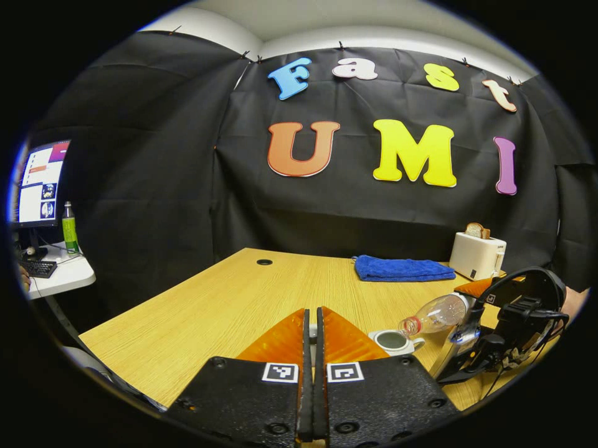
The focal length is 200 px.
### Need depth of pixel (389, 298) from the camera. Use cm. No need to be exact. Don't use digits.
Thirty-nine centimetres

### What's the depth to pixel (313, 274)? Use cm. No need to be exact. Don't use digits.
Fifty-four centimetres

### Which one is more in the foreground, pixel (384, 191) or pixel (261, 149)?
Pixel (384, 191)

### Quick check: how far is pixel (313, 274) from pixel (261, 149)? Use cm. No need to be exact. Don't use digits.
Sixty-three centimetres

